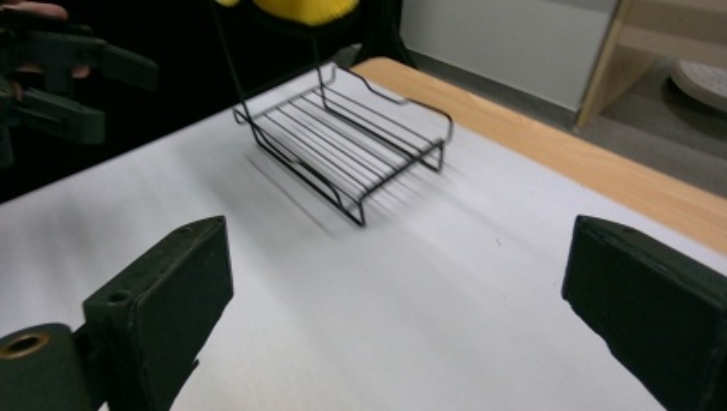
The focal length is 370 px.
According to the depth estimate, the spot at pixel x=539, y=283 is 11.4 inches from the camera.
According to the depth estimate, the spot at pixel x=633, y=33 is 44.5 inches from the camera.
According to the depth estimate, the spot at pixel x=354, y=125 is 18.3 inches from the camera.
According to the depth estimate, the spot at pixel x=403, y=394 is 9.5 inches from the camera.
